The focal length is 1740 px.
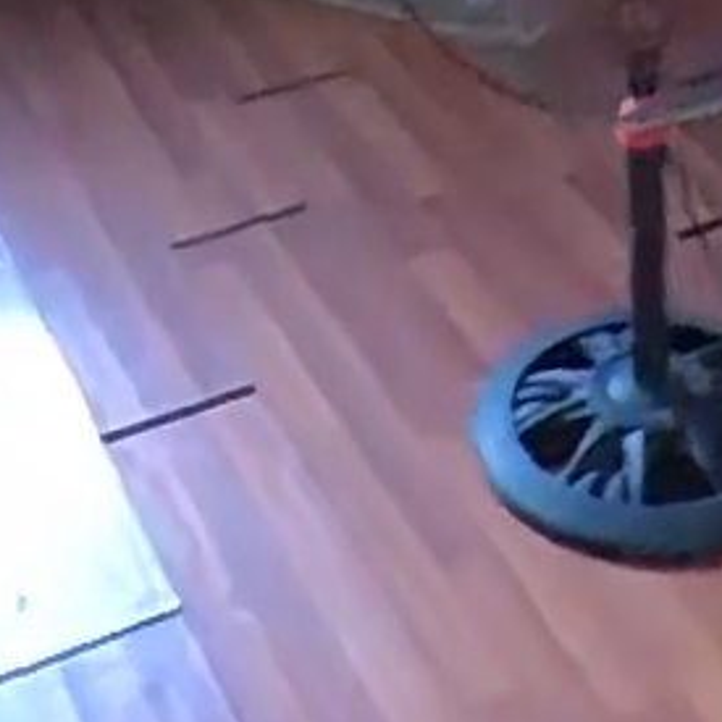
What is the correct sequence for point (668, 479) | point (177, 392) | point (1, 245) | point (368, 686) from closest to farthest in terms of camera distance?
point (368, 686) < point (668, 479) < point (177, 392) < point (1, 245)

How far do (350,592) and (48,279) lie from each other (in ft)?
2.26

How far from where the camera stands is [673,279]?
6.125ft

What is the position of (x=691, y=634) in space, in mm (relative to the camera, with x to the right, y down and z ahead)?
(325, 269, 1698)

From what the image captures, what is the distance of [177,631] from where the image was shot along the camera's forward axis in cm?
172.8

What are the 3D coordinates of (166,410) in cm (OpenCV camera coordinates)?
(-21.8, 5.6, 198.1)

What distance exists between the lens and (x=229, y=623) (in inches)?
67.43

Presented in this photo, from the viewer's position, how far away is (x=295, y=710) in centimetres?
158.0

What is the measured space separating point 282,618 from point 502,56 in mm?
585

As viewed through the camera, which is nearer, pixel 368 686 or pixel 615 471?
pixel 368 686

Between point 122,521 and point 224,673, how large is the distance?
37.2cm

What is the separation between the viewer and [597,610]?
171.7cm

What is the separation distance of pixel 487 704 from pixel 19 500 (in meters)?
0.63

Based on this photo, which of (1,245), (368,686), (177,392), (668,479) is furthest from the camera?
(1,245)

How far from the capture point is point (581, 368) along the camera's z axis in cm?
192.1

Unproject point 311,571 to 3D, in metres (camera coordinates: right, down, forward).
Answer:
(-0.050, 0.211, 1.756)

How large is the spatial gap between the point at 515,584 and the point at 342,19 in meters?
1.10

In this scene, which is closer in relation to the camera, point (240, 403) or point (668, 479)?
point (668, 479)

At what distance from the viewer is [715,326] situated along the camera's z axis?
6.067ft

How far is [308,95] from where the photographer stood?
2553 mm

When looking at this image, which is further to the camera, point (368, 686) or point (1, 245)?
point (1, 245)

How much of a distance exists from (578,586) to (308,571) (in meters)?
0.27

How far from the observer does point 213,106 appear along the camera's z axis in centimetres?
243.5
